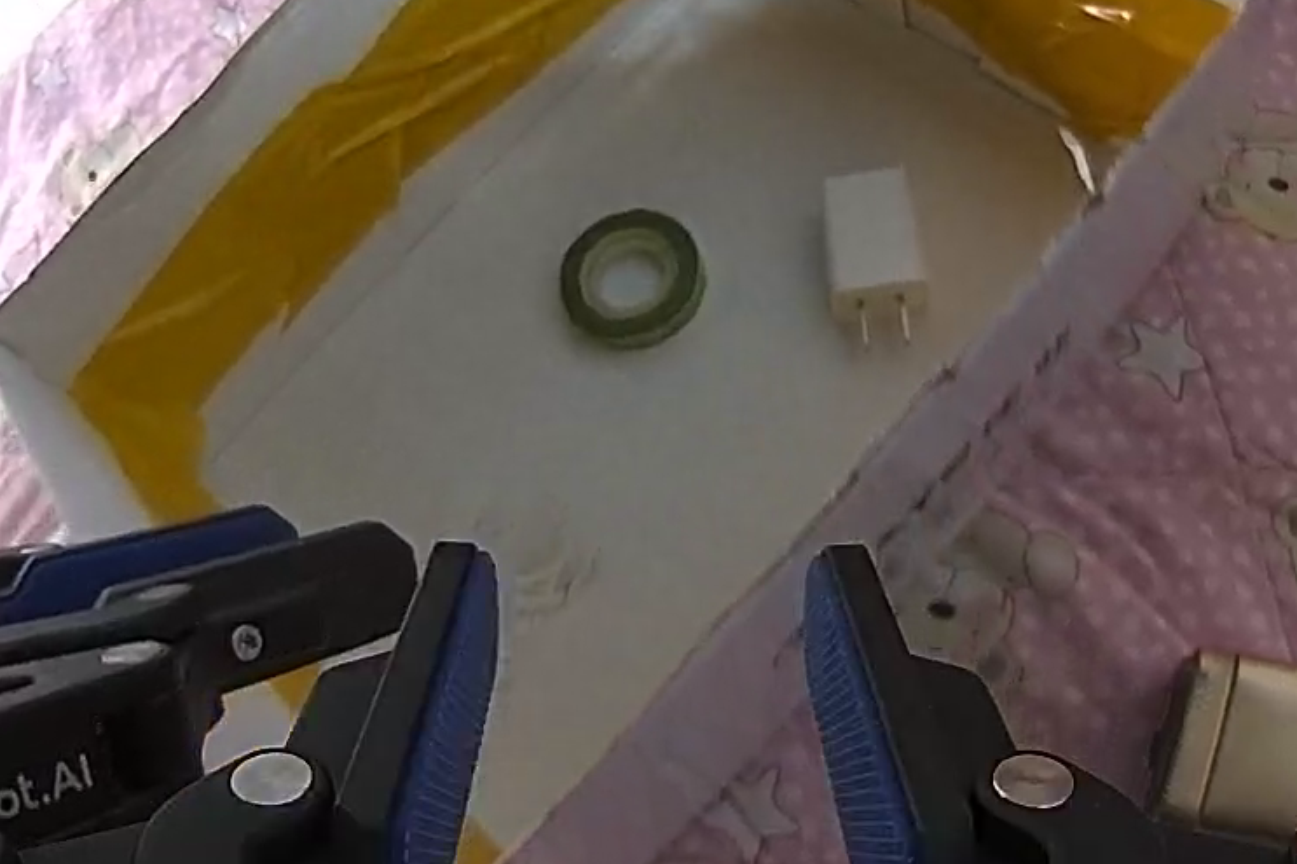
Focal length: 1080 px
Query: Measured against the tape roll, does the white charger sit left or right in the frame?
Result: right
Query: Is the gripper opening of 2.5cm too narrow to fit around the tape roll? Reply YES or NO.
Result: YES
